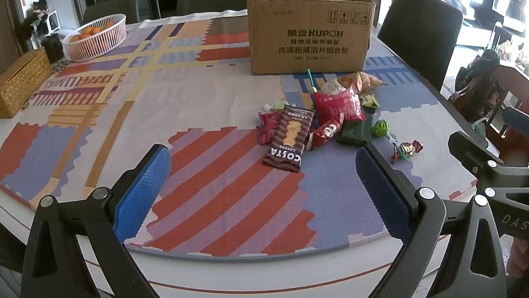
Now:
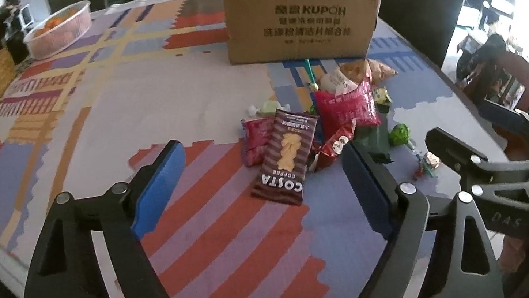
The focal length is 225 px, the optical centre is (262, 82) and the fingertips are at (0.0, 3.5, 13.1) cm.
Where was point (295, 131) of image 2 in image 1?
[297, 119]
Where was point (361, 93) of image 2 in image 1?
[348, 94]
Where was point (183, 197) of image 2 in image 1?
[209, 165]
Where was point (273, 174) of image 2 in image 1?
[279, 148]
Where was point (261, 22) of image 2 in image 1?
[276, 42]
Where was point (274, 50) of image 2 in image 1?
[286, 64]
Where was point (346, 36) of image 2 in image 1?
[344, 54]
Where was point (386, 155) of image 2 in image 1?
[368, 142]
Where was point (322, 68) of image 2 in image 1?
[324, 79]
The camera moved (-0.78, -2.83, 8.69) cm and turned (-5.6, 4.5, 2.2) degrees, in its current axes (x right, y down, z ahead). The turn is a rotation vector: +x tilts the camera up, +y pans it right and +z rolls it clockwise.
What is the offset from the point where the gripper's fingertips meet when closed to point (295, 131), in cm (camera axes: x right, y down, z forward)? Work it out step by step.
Match in image 1: (297, 119)
Lens distortion: small
Corrected for the turn = (297, 119) rotated by (5.6, -4.5, -2.2) degrees = (280, 95)
Shift in y = 95 − 131 = -36 px
Pixels from centre = 95 − 82 = 13 px
Depth = (focal length × move down − pixels from centre × move ahead) / shift = (225 × (-2.83) − 13 × 8.69) / (-36) = (-636.75 − 112.97) / (-36) = -749.72 / (-36) = 20.8 cm
Right of the camera ≈ 3.0 cm
Down from the camera ≈ 4.7 cm
From the fingertips = (right, down, depth) − fingertips = (3.0, 4.7, 20.8) − (0.0, 3.5, 13.1) = (3.0, 1.2, 7.7) cm
Between the fingers? no
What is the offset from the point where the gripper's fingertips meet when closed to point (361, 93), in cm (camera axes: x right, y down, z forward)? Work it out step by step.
Match in image 1: (348, 94)
Lens distortion: small
Corrected for the turn = (348, 94) rotated by (5.6, -4.5, -2.2) degrees = (328, 69)
Shift in x = 328 − 361 = -33 px
Pixels from centre = 328 − 262 = 66 px
Depth = (focal length × move right − pixels from centre × move ahead) / shift = (225 × (-0.78) − 66 × 8.69) / (-33) = (-175.5 − 573.54) / (-33) = -749.04 / (-33) = 22.7 cm
Right of the camera ≈ 10.6 cm
Down from the camera ≈ 1.2 cm
From the fingertips = (right, down, depth) − fingertips = (10.6, 1.2, 22.7) − (0.0, 3.5, 13.1) = (10.6, -2.3, 9.6) cm
Between the fingers? no
